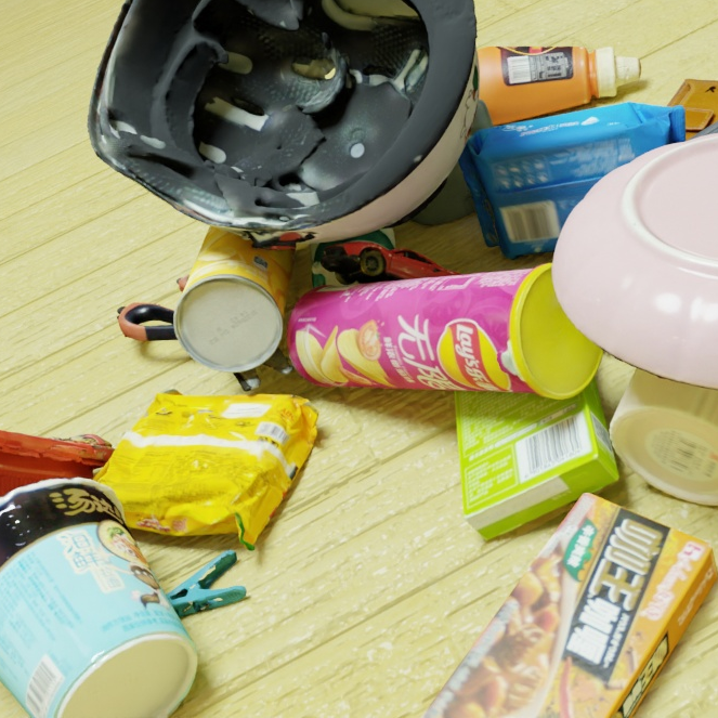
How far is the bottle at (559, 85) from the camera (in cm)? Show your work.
Opposite edges: (478, 78), (639, 78)
Real span across the line of sight ~ 13.8 cm
Span in the image = 639 - 478 = 161 px
Focal length ~ 990 px
Depth = focal length * real span / span in the image = 990 * 13.8 / 161 = 84.9 cm
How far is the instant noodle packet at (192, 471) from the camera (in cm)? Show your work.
Opposite edges: (97, 469), (299, 469)
Real span across the line of sight ~ 12.8 cm
Span in the image = 299 - 97 = 202 px
Depth = focal length * real span / span in the image = 990 * 12.8 / 202 = 62.7 cm
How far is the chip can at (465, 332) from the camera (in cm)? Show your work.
Opposite edges: (291, 361), (579, 331)
Real span across the line of sight ~ 17.2 cm
Span in the image = sqrt((579 - 291)**2 + (361 - 331)**2) = 290 px
Depth = focal length * real span / span in the image = 990 * 17.2 / 290 = 58.7 cm
